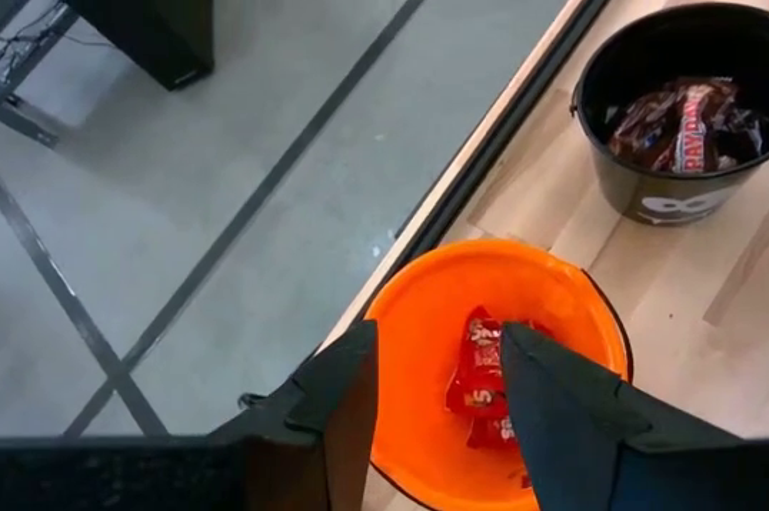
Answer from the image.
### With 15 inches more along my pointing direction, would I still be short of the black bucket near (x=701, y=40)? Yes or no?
No

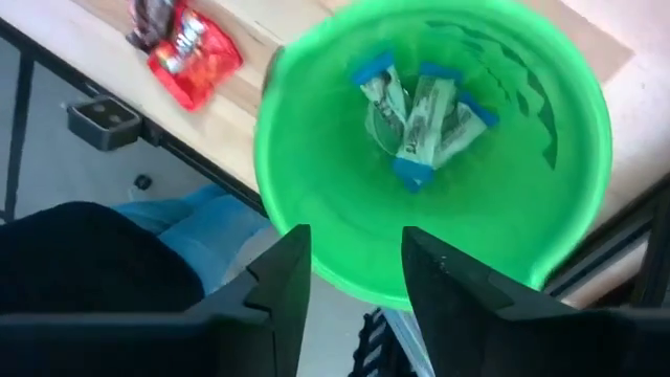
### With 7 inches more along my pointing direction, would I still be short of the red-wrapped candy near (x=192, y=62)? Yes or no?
Yes

